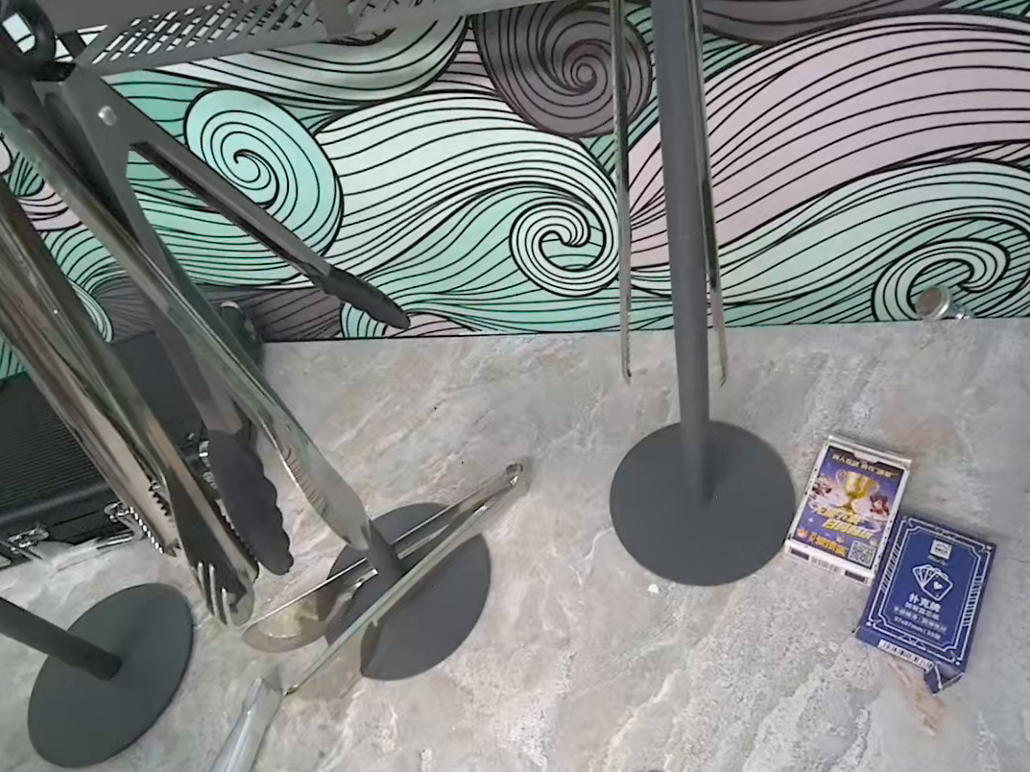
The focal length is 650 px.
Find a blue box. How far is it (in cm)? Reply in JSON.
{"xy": [936, 564], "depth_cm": 43.1}
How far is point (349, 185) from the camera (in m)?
0.60
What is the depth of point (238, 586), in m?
0.31
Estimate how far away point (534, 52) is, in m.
0.49
